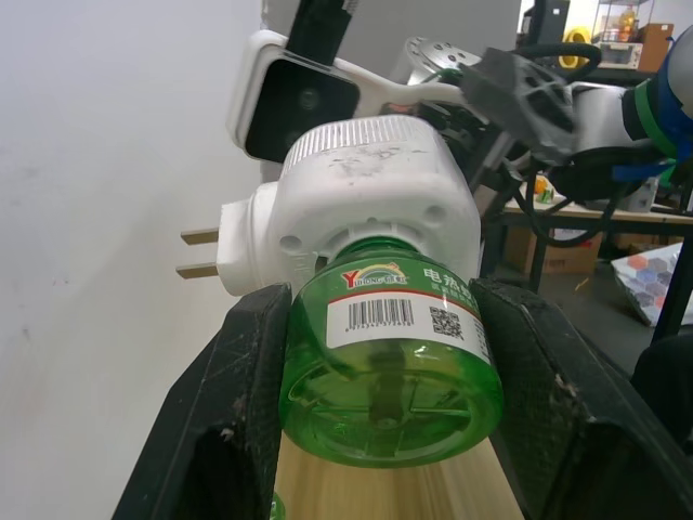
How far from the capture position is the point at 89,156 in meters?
0.248

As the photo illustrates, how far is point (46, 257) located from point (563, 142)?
0.235 metres

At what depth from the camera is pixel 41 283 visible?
0.701ft

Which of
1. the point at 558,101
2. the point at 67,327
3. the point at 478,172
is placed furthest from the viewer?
the point at 67,327

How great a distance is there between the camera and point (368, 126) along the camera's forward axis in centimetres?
11.9

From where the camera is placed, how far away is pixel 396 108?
0.186m

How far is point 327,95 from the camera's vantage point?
170mm

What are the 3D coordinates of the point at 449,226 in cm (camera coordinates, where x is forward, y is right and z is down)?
(10.7, 2.6, -0.8)

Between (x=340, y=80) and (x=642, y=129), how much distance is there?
209 mm

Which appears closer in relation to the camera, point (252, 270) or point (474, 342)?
point (474, 342)

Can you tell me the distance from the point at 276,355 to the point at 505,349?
4.1 centimetres

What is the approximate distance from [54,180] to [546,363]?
9.66 inches

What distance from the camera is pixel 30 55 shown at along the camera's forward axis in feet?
0.667

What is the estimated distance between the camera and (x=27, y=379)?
0.205m

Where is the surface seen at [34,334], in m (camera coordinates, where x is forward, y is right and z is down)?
(0.209, -0.152, 0.037)

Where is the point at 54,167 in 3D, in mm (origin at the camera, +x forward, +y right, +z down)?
(220, -150, -47)

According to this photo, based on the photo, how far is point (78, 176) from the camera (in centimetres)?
23.9

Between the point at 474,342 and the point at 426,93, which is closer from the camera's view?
the point at 474,342

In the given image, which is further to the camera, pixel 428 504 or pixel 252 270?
pixel 428 504

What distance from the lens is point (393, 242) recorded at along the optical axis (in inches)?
4.06

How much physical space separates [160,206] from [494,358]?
314mm

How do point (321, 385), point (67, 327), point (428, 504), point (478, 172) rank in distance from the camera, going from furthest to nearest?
point (428, 504) > point (67, 327) > point (478, 172) > point (321, 385)

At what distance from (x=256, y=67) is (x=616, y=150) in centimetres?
23.3
